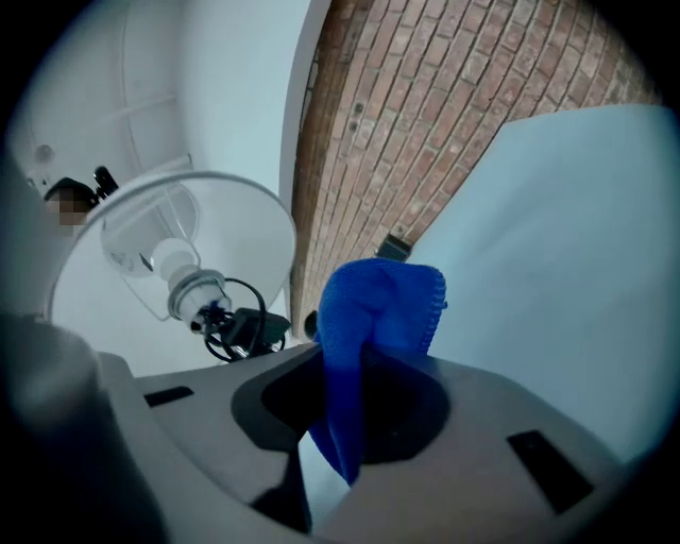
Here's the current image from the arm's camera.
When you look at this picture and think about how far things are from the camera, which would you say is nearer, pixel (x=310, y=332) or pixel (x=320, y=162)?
pixel (x=320, y=162)
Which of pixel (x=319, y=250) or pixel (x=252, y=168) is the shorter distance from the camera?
pixel (x=252, y=168)
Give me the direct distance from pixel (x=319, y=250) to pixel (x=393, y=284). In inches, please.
40.0
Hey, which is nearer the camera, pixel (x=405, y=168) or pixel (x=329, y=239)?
pixel (x=405, y=168)
